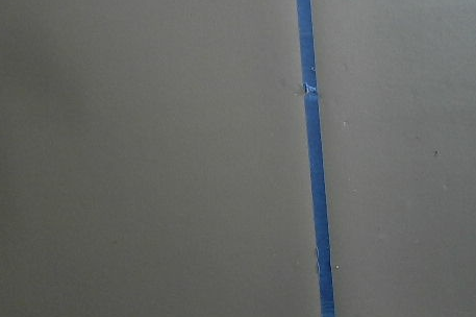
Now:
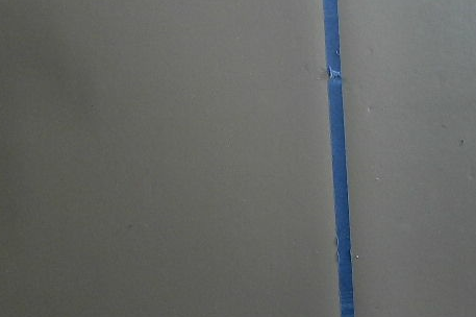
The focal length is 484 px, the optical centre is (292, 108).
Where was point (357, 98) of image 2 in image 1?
[333, 112]
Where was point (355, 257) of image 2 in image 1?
[335, 267]
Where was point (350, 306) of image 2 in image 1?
[331, 315]
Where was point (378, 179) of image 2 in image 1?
[356, 191]
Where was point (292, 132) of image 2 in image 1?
[270, 147]
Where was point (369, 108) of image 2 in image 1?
[345, 122]
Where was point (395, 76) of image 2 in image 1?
[369, 91]
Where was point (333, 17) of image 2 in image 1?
[308, 34]
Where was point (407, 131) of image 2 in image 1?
[383, 144]
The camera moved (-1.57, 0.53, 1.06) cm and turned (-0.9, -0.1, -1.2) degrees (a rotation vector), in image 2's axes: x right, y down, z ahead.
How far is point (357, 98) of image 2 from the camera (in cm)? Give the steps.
Match in image 1: (333, 112)
Lens distortion: small
Without the rotation = (333, 112) rotated by (0.9, 0.1, 1.2) degrees = (334, 105)
Parallax in x = 334 − 357 = -23 px
Pixels from centre = 334 − 292 = 42 px
Depth = (focal length × move right − pixels from centre × move ahead) / parallax = (484 × (-1.57) − 42 × 1.06) / (-23) = (-759.88 − 44.52) / (-23) = -804.4 / (-23) = 35.0 cm
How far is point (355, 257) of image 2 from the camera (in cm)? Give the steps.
Match in image 1: (335, 267)
Lens distortion: small
Without the rotation = (335, 267) rotated by (0.9, 0.1, 1.2) degrees = (332, 260)
Parallax in x = 332 − 355 = -23 px
Pixels from centre = 332 − 292 = 40 px
Depth = (focal length × move right − pixels from centre × move ahead) / parallax = (484 × (-1.57) − 40 × 1.06) / (-23) = (-759.88 − 42.4) / (-23) = -802.28 / (-23) = 34.9 cm
